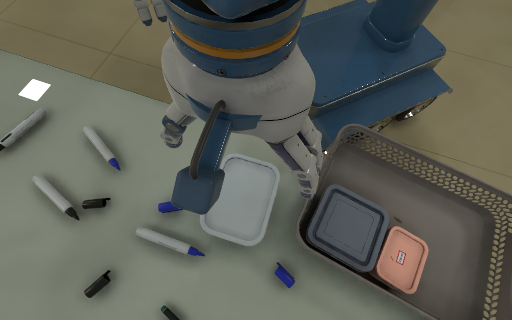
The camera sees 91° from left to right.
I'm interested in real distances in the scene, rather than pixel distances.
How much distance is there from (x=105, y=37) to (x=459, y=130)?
162.2cm

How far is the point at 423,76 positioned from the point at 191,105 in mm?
1022

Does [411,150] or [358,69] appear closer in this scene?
[411,150]

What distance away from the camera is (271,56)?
10.4cm

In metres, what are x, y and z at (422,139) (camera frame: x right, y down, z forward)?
(0.681, -0.084, 1.035)

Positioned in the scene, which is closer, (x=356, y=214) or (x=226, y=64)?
(x=226, y=64)

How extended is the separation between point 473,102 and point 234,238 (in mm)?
1308

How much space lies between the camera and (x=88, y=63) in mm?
1115

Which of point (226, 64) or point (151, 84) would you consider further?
point (151, 84)

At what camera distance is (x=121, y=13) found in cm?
125.0

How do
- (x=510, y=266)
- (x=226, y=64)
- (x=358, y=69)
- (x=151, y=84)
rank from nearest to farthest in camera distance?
(x=226, y=64), (x=510, y=266), (x=358, y=69), (x=151, y=84)

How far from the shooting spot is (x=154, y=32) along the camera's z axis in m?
1.21

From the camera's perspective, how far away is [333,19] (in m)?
0.91

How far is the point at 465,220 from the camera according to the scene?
1.551ft

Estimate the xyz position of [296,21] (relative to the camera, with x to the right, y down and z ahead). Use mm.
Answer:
(16, -54, 99)

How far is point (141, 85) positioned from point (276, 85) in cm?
111.5

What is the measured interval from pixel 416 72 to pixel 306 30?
407 mm

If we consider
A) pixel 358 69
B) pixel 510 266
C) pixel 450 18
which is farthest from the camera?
pixel 450 18

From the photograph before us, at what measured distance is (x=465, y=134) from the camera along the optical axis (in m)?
1.05

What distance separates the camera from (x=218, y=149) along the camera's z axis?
0.13 meters

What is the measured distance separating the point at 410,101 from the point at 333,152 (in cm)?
56.1

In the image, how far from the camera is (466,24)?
1.34m

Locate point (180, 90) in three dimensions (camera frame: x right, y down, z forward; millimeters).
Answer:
(-42, -39, 142)
